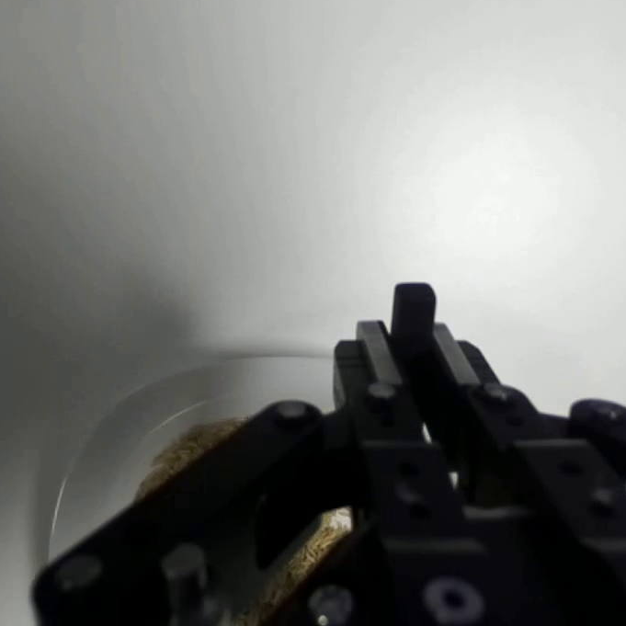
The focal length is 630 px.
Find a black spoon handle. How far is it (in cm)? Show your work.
Position in the image: (413, 301)
Endpoints: (408, 361), (416, 282)
Apparent size = sqrt((416 - 408)**2 + (361 - 282)**2) = 79 px
Actual size ~ 2.0 cm
Depth = focal length * actual size / apparent size = 630 * 2.0 / 79 = 15.9 cm
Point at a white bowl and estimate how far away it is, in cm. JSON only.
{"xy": [97, 455], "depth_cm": 28.0}
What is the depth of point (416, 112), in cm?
29.6
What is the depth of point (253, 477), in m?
0.10
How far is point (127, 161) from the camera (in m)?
0.29
